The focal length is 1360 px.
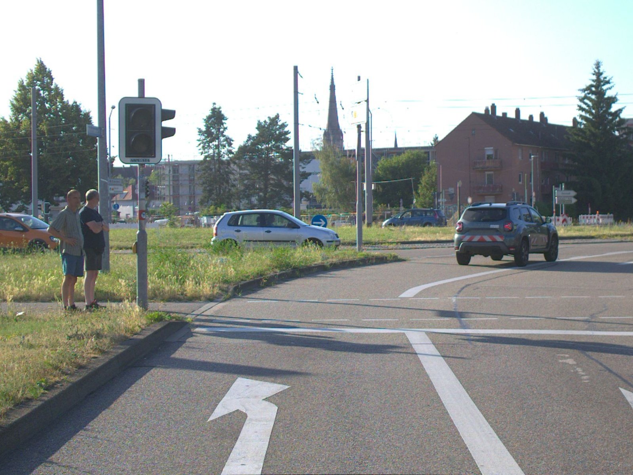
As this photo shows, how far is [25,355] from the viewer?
1238cm

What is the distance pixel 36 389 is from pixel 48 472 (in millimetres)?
2193

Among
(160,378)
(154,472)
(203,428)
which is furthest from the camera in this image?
(160,378)

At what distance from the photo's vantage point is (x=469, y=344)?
15.4m

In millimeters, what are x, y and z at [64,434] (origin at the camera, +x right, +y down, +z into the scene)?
(-1691, 1310, 9109)

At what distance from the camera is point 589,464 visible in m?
8.25

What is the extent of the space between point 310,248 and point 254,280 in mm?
10096

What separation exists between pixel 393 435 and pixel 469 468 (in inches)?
51.2

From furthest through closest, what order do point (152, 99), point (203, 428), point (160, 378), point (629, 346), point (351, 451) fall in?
point (152, 99)
point (629, 346)
point (160, 378)
point (203, 428)
point (351, 451)

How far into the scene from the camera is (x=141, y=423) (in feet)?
31.8

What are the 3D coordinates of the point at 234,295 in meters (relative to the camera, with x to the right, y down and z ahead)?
(-1.41, 0.99, 23.14)

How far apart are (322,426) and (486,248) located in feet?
81.7

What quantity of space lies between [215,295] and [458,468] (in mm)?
15093

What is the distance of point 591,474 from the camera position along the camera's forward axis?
26.2 ft

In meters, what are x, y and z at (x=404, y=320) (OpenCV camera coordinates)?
(1.22, 1.14, 18.68)

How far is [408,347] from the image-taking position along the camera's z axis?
15073 mm

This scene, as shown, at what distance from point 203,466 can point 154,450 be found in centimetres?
72

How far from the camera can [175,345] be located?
15.1m

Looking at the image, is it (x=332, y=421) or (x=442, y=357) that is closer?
(x=332, y=421)

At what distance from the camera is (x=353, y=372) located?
42.0ft

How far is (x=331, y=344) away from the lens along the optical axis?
15355mm

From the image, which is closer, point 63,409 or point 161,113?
point 63,409

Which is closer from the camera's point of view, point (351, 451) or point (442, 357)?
point (351, 451)
